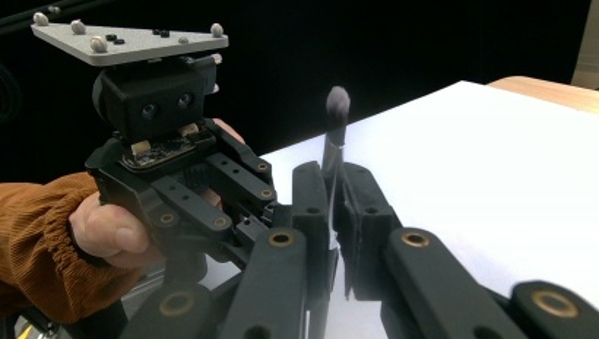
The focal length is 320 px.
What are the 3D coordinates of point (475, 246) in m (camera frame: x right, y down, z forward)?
(0.143, 0.063, 0.257)

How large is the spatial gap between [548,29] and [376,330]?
1.272 meters

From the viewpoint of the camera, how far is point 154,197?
13.8cm

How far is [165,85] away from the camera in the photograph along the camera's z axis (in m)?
0.143

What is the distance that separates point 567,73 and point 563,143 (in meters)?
1.024

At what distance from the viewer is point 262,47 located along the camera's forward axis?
39.96 inches

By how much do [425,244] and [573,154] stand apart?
1.152 ft

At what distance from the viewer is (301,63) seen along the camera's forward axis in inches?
42.32

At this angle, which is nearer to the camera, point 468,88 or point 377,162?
point 377,162

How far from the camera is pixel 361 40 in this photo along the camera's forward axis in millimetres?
1103

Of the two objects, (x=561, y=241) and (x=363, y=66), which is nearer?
(x=561, y=241)

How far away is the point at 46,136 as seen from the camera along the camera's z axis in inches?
37.08

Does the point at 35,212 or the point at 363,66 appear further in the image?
the point at 363,66

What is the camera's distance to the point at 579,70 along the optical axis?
1.351 m

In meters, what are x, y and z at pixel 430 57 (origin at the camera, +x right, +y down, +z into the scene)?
(0.499, -0.427, 1.204)

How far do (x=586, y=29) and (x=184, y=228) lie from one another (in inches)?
69.15

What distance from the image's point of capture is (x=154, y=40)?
14.0 cm

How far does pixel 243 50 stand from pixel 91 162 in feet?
3.045

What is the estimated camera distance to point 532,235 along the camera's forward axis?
9.84 inches

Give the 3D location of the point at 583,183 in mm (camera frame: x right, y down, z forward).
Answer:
(254, 12, 280)

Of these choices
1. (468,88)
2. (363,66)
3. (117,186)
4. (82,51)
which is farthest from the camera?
(363,66)

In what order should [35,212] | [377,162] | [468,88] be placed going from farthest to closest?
1. [468,88]
2. [377,162]
3. [35,212]

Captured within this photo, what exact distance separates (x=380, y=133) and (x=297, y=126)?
2.360 feet
